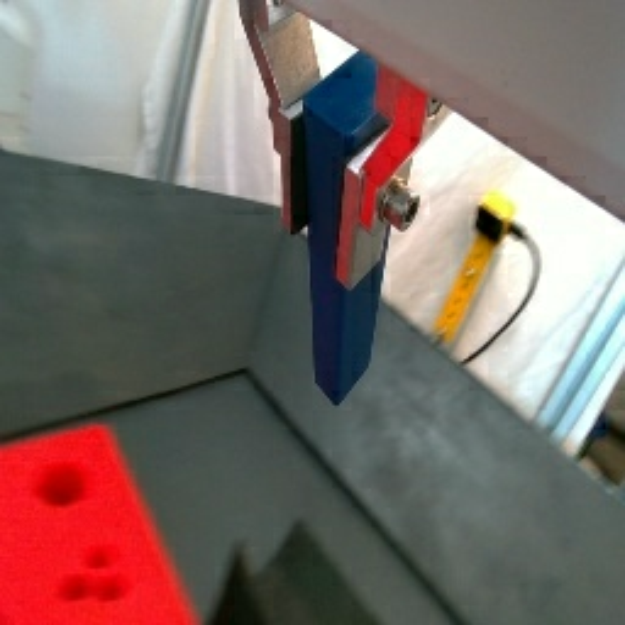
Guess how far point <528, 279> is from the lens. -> Close to 22.5 inches.
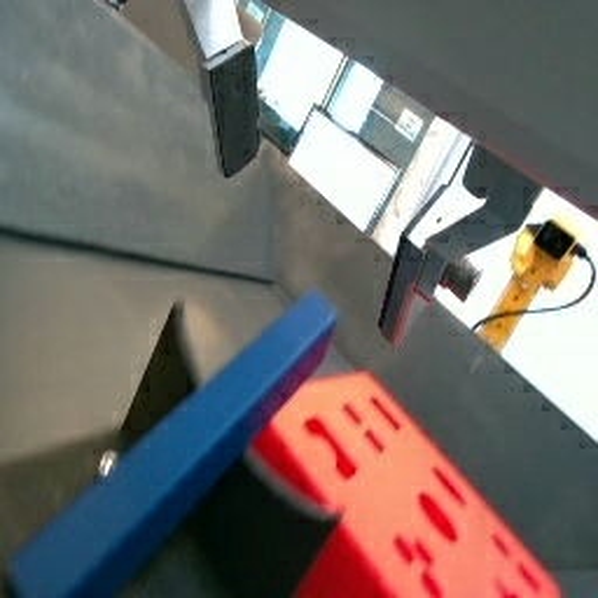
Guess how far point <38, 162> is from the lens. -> Close to 12.1 inches.
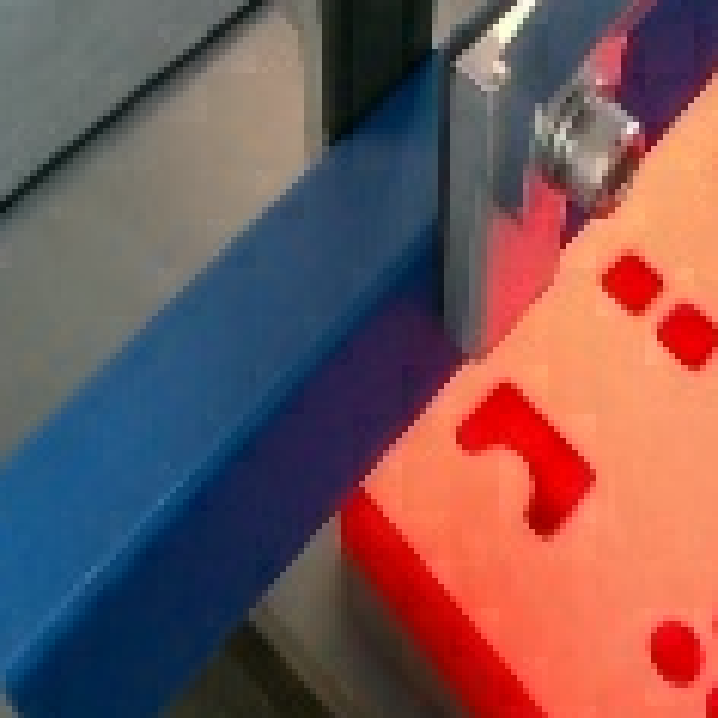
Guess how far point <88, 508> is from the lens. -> Close to 4.9 inches.
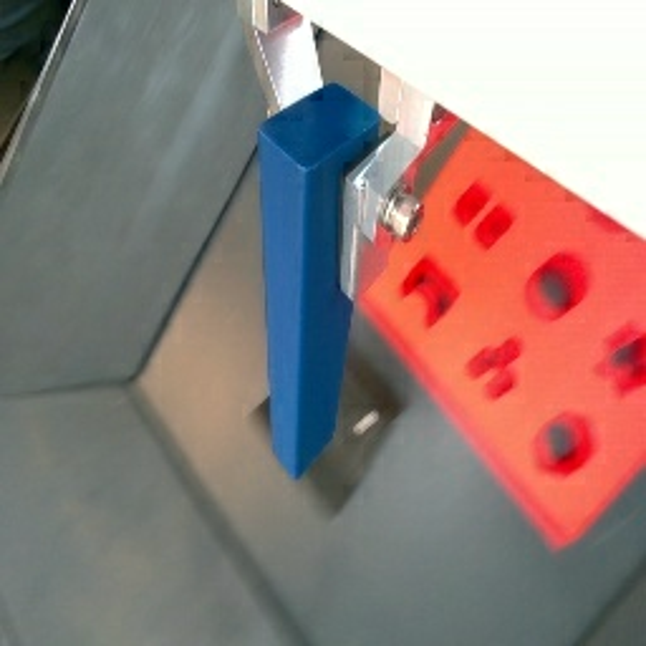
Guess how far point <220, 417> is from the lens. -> Close to 19.1 inches.
